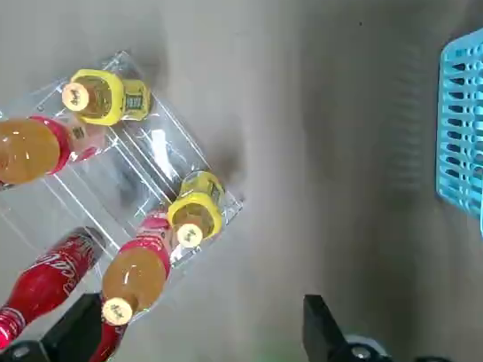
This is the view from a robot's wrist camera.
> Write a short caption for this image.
Small drink bottles on a clear tray
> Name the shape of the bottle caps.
Round
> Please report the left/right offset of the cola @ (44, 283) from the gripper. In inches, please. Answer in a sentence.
The left/right gap between the gripper fingers and the cola @ (44, 283) measures 6.6 inches to the left.
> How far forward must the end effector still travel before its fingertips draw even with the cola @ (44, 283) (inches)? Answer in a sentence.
To be level with the cola @ (44, 283), the gripper must still advance 6.6 inches.
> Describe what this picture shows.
Several small drink bottles with red, pink and yellow labels or coloring lie in and around a clear plastic tray on a grey surface, with a light blue basket at the right and black gripper fingers at the bottom.
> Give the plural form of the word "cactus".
The plural of "cactus" is "cacti" or "cactuses".
